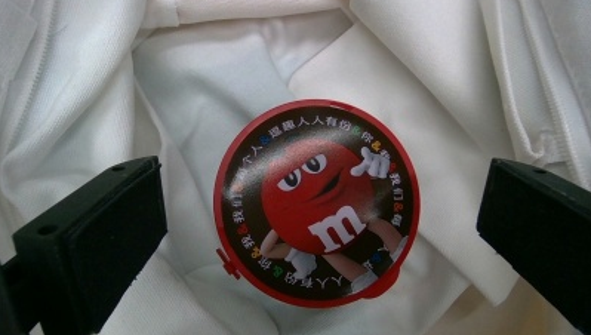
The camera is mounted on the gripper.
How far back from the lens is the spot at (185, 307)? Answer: 11.3 centimetres
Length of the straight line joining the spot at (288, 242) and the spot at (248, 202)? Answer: 1.7 centimetres
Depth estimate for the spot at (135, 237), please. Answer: 7.6 centimetres
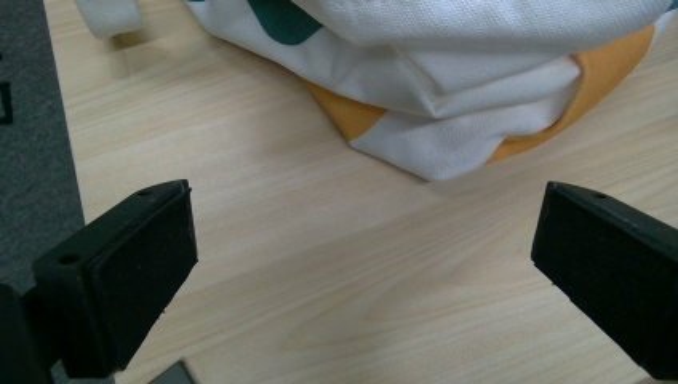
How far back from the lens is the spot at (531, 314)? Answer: 16.1 centimetres
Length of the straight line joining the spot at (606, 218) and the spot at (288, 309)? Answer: 12.7 centimetres
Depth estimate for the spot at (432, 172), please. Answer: 16.7 centimetres
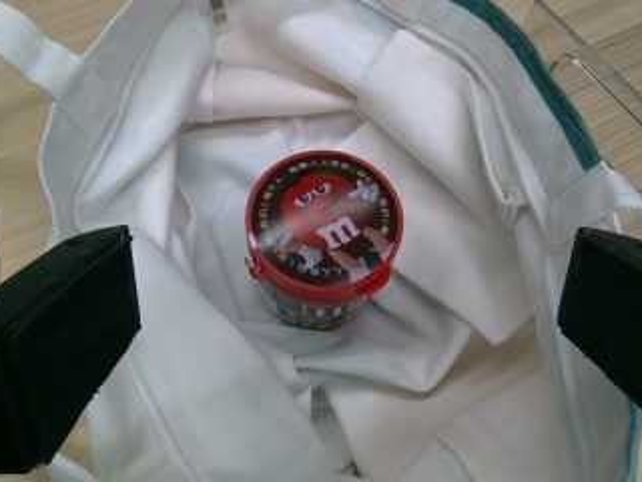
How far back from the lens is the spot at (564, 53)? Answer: 32.3 centimetres
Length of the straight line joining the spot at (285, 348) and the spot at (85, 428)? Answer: 11.4 centimetres
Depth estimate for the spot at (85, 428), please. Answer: 21.7 centimetres
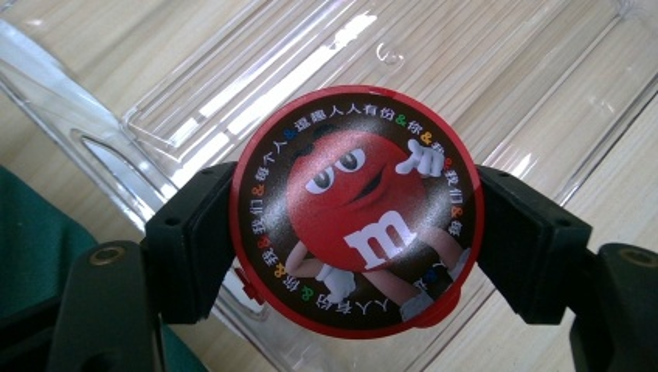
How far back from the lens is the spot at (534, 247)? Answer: 7.0 centimetres
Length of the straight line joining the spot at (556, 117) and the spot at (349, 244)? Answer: 17.3 centimetres
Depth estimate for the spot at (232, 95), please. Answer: 17.6 centimetres
